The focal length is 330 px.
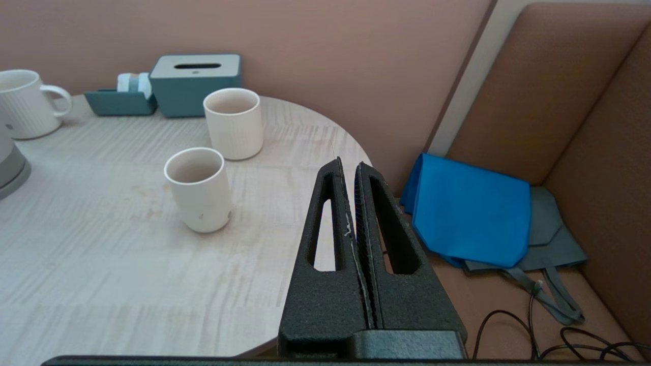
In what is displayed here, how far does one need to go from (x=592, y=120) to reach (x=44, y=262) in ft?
3.512

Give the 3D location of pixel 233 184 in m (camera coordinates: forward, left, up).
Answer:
(0.538, 0.154, -0.002)

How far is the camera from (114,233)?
17.85 inches

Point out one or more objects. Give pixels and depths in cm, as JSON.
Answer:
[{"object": "cup", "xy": [198, 191], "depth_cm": 39.3}]

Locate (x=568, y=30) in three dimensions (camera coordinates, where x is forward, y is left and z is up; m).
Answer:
(0.640, -0.478, 0.304)

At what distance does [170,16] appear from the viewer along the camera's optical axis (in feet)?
2.163

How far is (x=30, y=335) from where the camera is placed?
1.147 feet

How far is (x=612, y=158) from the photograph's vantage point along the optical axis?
709 millimetres

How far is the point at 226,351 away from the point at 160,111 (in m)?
0.544

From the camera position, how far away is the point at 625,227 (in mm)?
691

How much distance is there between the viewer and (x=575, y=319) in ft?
2.344

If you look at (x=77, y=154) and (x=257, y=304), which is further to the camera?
(x=77, y=154)

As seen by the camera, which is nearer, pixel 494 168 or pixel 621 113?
pixel 621 113

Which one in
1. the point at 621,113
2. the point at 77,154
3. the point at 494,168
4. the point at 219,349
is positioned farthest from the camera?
the point at 494,168

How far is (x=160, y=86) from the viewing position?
627 millimetres

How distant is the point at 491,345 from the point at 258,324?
541 mm

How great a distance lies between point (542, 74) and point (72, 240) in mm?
909

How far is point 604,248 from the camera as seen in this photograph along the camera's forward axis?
742 mm
